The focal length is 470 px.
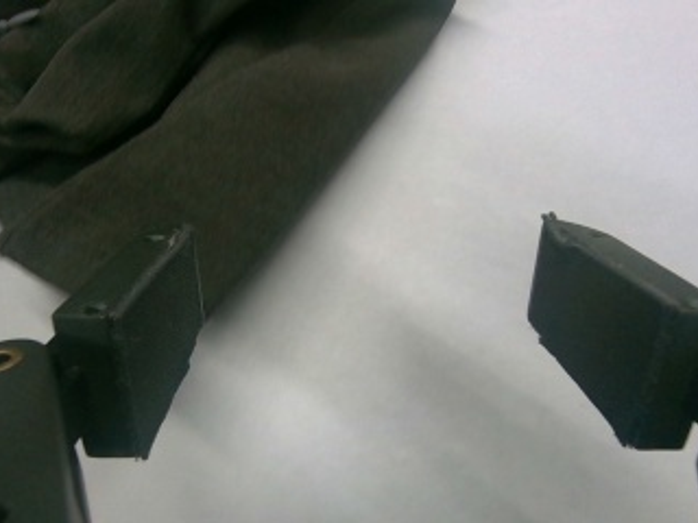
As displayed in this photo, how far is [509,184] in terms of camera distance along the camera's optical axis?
19.8 centimetres

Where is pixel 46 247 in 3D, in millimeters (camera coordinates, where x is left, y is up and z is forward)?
(119, 6, 182)

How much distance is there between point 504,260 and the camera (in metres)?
0.186

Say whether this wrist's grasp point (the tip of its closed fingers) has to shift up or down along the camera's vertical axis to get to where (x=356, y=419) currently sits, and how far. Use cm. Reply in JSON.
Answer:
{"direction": "down", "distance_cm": 4.8}

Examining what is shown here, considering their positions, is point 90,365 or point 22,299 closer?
point 90,365

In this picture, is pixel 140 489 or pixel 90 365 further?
pixel 140 489

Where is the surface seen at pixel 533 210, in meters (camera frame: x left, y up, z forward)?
(-0.074, 0.021, 0.192)

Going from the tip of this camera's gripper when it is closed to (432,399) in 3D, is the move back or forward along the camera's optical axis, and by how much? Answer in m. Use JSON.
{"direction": "forward", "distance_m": 0.056}

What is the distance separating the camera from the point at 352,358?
0.178 meters

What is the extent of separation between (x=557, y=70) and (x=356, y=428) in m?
0.176

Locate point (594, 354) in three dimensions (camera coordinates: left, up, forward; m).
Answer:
(-0.046, -0.018, 0.091)

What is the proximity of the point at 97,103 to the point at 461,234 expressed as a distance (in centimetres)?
16.8

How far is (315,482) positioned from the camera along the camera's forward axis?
161mm

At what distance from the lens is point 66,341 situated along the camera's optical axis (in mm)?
69

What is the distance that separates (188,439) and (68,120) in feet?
0.477

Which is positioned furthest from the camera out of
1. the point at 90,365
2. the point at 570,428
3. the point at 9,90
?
the point at 9,90

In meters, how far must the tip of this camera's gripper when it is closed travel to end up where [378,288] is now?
0.077

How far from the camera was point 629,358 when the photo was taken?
83mm

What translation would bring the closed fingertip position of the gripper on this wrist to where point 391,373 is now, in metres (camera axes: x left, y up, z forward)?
(-0.011, -0.033, 0.062)

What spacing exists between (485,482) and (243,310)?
108 mm

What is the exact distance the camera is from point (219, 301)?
0.181m

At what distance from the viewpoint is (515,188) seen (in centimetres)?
19.6

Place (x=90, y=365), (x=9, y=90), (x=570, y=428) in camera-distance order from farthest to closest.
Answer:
1. (x=9, y=90)
2. (x=570, y=428)
3. (x=90, y=365)

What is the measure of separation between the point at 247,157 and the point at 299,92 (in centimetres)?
3.6

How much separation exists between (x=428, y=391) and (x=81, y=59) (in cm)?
20.1

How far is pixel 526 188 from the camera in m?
0.196

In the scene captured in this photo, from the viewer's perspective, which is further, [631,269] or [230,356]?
[230,356]
